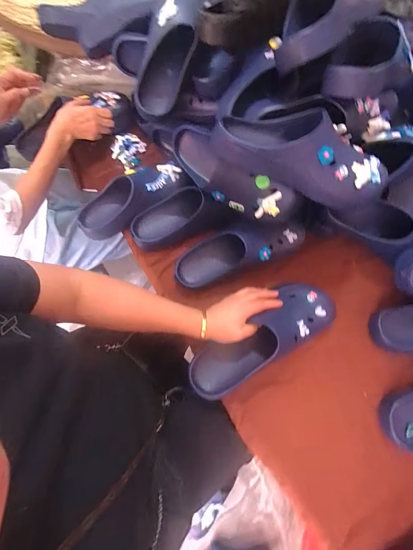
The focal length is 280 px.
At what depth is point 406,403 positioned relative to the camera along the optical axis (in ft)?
1.636

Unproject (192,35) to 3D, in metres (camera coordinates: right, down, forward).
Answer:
(-0.025, -0.461, 0.494)

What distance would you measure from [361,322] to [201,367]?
33.8 cm

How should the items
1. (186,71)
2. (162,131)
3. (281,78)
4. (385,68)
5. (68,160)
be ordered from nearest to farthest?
1. (385,68)
2. (281,78)
3. (186,71)
4. (162,131)
5. (68,160)

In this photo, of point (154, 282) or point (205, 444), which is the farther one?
point (154, 282)

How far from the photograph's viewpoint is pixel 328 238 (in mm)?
595

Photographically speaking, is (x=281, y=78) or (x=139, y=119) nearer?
(x=281, y=78)

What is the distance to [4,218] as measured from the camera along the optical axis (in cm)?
55.1

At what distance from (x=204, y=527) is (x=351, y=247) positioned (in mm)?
965

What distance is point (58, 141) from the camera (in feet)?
2.060

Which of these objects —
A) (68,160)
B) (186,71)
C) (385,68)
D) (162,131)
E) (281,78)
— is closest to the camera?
(385,68)

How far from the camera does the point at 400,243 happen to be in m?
0.507

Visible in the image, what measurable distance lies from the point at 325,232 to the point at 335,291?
0.129 metres

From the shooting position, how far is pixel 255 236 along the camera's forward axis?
0.562m

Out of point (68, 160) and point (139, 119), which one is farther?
point (68, 160)

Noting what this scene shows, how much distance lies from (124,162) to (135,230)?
22.5 cm

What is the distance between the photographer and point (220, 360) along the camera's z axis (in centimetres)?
53.9

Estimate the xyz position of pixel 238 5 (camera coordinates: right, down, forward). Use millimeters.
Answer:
(55, -452, 420)

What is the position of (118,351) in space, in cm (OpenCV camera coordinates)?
(-16.0, 13.8, 54.4)

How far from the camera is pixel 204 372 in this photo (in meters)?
0.529

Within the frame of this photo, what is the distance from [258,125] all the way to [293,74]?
14.6 centimetres

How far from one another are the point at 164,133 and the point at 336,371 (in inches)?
25.98

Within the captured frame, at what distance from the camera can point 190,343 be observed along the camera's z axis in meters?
0.660
